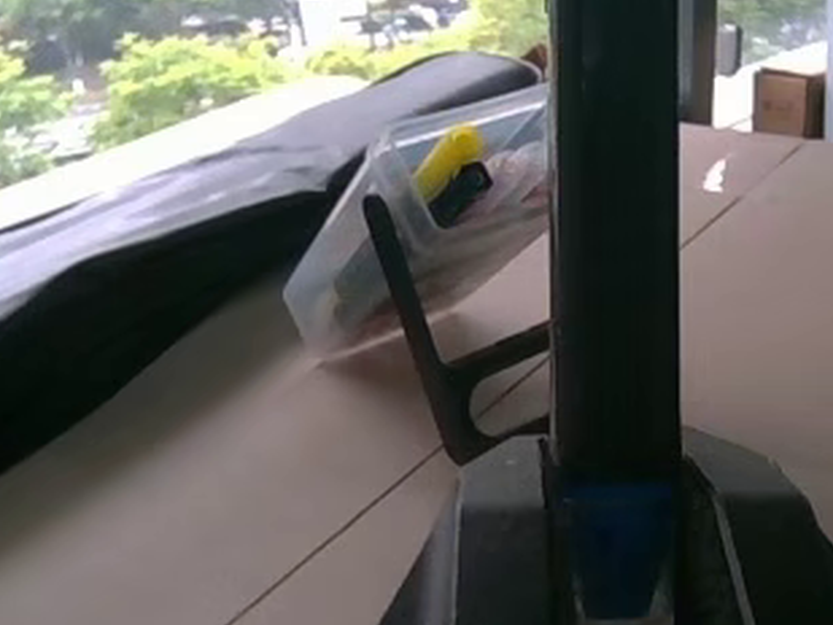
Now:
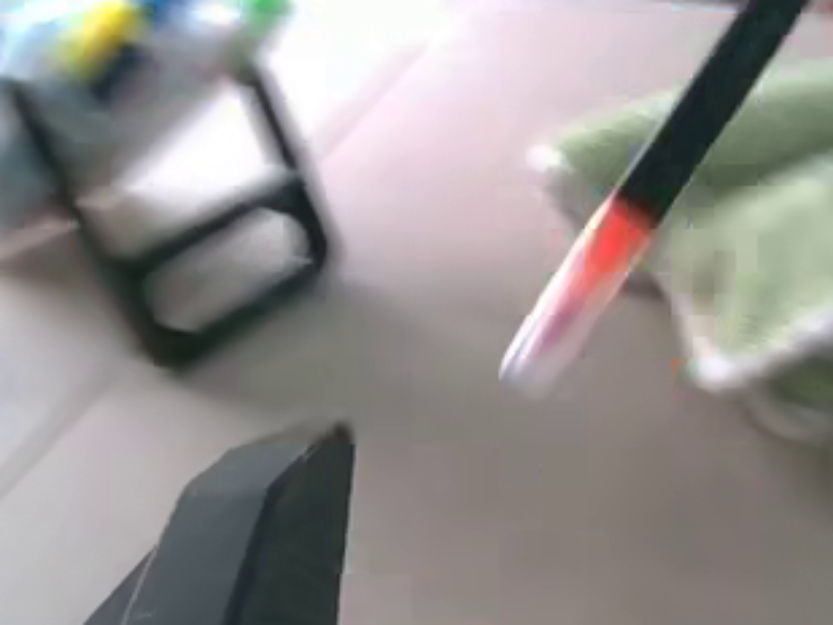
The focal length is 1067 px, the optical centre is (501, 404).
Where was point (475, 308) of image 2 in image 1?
[777, 444]
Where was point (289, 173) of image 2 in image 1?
hidden
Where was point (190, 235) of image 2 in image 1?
[507, 352]
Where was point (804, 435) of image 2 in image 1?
out of view
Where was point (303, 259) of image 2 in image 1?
hidden
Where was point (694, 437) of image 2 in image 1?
out of view
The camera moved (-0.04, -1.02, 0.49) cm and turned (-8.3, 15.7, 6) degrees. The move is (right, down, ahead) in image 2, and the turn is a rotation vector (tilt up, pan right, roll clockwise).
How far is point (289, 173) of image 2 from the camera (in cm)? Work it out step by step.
Match in image 1: hidden, so can't triangulate
Estimated depth ≈ 32.6 cm
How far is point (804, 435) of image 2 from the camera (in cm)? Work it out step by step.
Match in image 1: out of view, so can't triangulate
Estimated depth ≈ 28.3 cm
